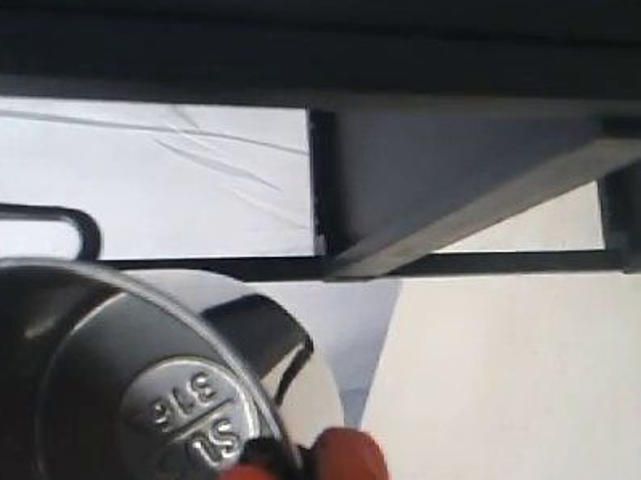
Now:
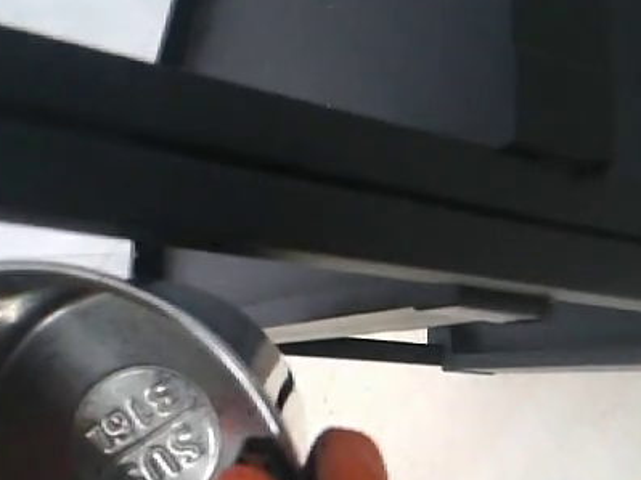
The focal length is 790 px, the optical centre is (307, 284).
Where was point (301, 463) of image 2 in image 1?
on the gripper
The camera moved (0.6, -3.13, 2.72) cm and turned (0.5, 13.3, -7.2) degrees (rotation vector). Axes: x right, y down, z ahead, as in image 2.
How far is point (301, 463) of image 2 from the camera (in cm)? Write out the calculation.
Match in image 1: it moves with the camera, so can't triangulate
Depth by eye ≈ 10.7 cm
